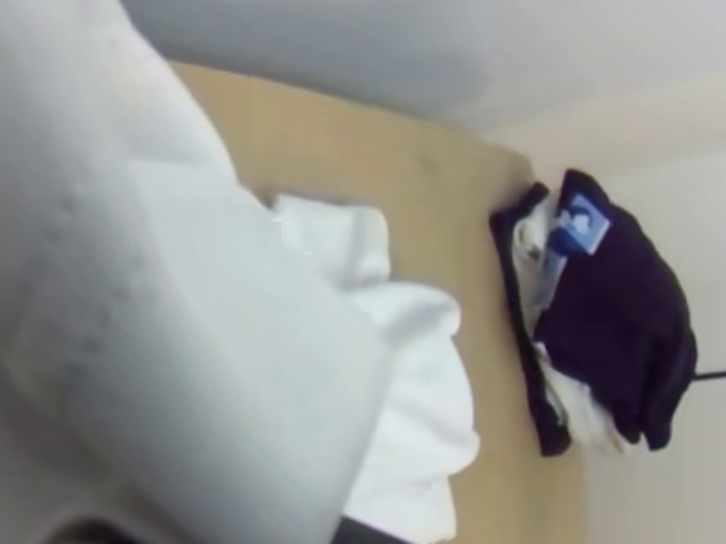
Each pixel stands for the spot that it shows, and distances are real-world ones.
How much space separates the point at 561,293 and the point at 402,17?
310 mm

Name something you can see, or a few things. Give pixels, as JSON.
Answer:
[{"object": "cloth", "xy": [87, 282]}]

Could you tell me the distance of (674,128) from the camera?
1382 millimetres

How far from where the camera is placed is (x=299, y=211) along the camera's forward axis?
0.36 m

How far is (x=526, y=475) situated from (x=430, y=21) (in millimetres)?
476

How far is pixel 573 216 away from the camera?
607 millimetres

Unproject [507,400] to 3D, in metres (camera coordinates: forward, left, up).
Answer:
(0.612, -0.143, -0.121)

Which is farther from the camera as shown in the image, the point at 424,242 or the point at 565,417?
the point at 565,417

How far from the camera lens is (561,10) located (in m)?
0.67

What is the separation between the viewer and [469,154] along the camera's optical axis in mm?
652

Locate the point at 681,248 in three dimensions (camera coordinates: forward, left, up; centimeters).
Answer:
(181.1, -97.8, 9.5)

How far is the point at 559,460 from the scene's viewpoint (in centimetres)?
72.1

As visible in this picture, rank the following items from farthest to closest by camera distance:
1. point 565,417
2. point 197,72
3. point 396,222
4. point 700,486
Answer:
point 700,486, point 565,417, point 396,222, point 197,72

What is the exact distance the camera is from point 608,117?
3.876 ft

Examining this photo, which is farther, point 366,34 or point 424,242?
point 366,34

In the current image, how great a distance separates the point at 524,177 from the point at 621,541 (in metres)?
1.56

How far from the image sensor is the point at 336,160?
1.461ft

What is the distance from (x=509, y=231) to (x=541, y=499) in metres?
0.28
